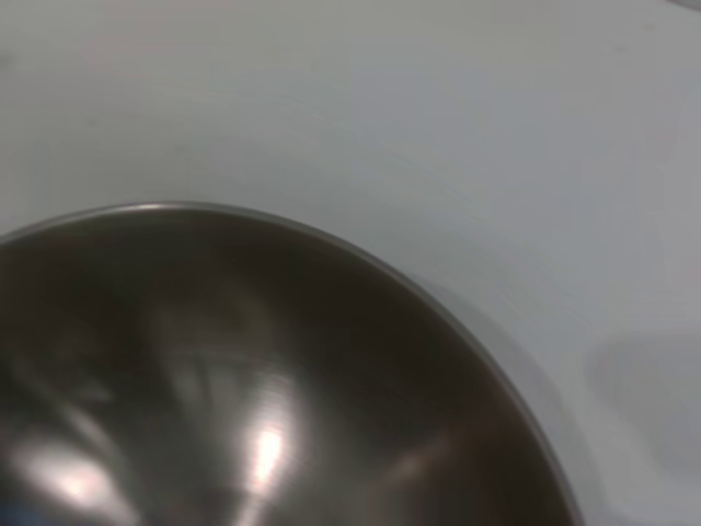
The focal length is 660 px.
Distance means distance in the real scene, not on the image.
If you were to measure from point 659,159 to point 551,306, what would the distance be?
10.2 cm

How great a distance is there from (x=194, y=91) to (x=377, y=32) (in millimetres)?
94

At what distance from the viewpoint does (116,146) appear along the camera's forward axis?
0.974 ft

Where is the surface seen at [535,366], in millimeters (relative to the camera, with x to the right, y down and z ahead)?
(70, 40, 264)

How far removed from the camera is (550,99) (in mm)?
330

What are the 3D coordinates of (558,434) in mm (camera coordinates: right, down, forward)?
(76, 64, 253)

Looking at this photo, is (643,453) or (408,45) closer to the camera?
(643,453)

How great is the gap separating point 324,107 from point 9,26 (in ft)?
0.532

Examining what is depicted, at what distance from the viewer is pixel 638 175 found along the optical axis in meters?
0.313

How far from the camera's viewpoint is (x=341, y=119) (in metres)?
0.304

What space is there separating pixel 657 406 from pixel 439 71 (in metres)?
0.181

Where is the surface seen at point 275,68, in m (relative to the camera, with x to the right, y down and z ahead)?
(-0.039, -0.093, 0.316)

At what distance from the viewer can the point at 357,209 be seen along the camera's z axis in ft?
0.935

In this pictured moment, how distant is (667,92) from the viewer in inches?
13.27

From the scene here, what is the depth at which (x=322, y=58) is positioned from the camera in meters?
0.320

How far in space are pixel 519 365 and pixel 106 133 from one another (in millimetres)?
206

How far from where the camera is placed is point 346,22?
0.331 m

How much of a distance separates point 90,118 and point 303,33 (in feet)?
0.356

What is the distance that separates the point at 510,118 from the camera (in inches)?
12.68
